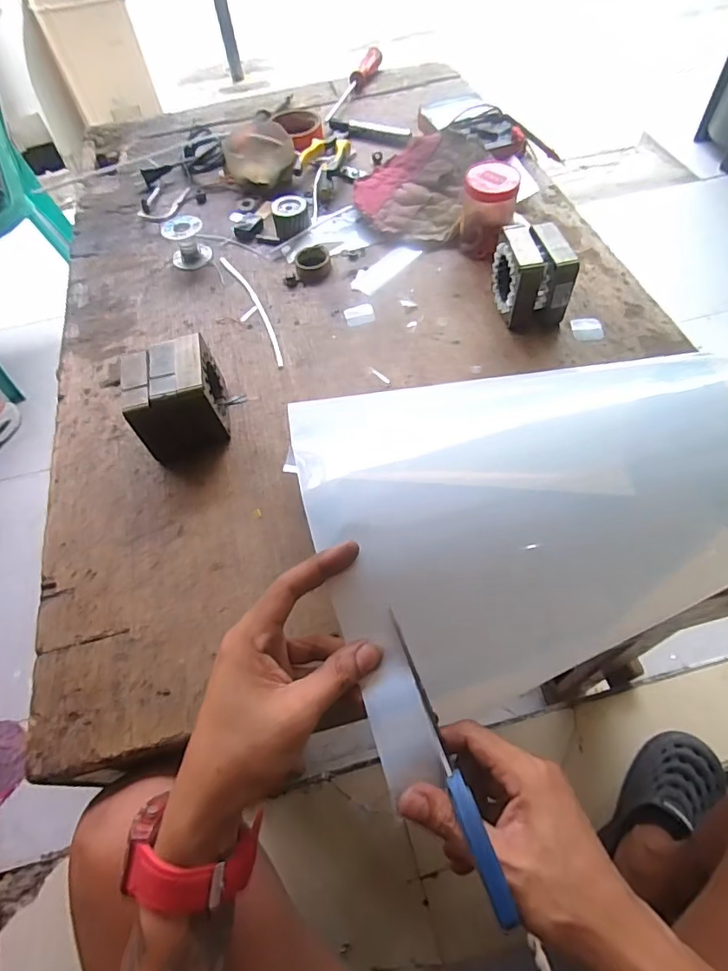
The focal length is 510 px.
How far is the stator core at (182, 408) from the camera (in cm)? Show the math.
Opposite edges: (155, 344), (194, 455)
Real size ≈ 10.8 cm
Size in the image = sqrt((194 - 155)^2 + (455 - 344)^2) = 118 px
Depth = focal length * real size / size in the image = 510 * 10.8 / 118 = 46.7 cm
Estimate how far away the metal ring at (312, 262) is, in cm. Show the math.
Opposite edges: (313, 245), (313, 285)
Real size ≈ 4.7 cm
Size in the image = 285 - 245 = 40 px
Depth = focal length * real size / size in the image = 510 * 4.7 / 40 = 59.9 cm
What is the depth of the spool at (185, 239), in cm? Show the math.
Opposite edges: (177, 215), (198, 270)
Real size ≈ 7.2 cm
Size in the image = sqrt((198 - 177)^2 + (270 - 215)^2) = 59 px
Depth = focal length * real size / size in the image = 510 * 7.2 / 59 = 62.2 cm
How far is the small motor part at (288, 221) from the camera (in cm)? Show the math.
Opposite edges: (286, 195), (286, 241)
Real size ≈ 5.8 cm
Size in the image = 241 - 195 = 46 px
Depth = focal length * real size / size in the image = 510 * 5.8 / 46 = 64.3 cm
